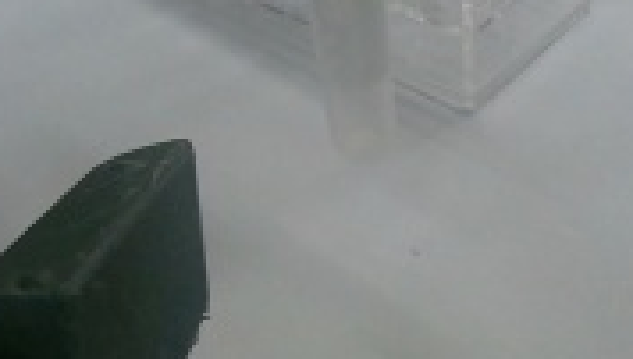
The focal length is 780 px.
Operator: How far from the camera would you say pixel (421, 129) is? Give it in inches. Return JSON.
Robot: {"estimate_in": 10.1}
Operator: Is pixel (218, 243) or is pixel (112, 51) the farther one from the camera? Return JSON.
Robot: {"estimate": "pixel (112, 51)"}
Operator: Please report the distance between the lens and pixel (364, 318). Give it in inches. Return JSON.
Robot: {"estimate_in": 8.1}
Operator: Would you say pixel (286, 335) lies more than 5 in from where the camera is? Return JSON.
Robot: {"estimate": true}
